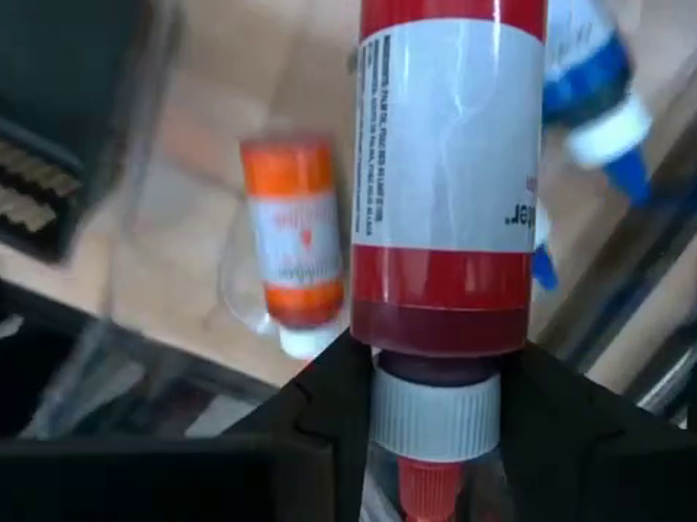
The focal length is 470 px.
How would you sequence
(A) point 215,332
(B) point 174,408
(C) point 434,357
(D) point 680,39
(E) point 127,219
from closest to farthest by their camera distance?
(C) point 434,357 < (D) point 680,39 < (E) point 127,219 < (A) point 215,332 < (B) point 174,408

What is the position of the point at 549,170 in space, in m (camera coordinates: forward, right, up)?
(0.196, 0.086, 0.039)

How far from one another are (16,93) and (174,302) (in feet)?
0.38

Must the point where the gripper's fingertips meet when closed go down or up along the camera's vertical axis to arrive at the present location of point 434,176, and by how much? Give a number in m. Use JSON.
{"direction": "up", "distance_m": 0.033}

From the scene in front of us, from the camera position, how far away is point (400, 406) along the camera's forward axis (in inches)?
3.16

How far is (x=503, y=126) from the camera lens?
0.240ft

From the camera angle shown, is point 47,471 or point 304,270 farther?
point 304,270

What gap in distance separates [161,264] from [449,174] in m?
0.20

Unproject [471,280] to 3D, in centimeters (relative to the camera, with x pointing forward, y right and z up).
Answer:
(7.4, 2.0, -0.3)

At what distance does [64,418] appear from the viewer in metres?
0.30

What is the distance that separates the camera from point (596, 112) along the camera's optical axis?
14.9cm

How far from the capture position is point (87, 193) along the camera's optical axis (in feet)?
0.60

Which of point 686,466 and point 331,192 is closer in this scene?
point 686,466

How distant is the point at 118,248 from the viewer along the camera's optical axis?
244 mm

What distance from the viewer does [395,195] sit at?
7.7 centimetres

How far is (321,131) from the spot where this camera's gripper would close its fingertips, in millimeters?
125

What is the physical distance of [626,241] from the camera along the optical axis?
198 millimetres

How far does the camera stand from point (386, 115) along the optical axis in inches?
3.04

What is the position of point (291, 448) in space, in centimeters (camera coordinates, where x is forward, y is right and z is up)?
(4.8, -0.6, -1.9)

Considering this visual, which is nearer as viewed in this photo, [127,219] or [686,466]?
[686,466]

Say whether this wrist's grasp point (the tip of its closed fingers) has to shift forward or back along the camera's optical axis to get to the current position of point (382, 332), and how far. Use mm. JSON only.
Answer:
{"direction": "back", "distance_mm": 29}

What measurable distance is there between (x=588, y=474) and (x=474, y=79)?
0.191ft

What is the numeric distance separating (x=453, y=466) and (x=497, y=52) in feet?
0.23

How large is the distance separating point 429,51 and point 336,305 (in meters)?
0.14

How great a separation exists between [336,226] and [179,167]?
0.266 feet

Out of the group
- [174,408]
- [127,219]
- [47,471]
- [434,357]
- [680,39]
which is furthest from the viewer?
[174,408]

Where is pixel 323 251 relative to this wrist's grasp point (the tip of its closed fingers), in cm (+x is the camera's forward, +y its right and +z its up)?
(8.4, -2.9, 2.3)
